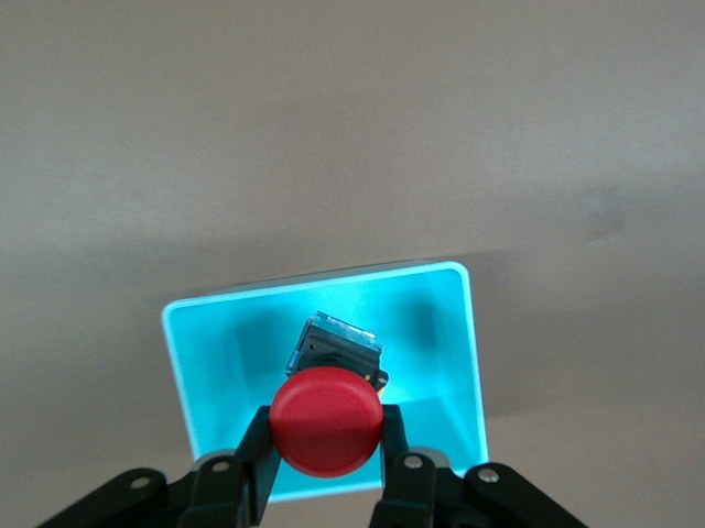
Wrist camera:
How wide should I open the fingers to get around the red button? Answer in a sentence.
The width across the red button works out to 0.038 m.
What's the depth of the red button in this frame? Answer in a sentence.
The red button appears at a camera distance of 0.146 m.
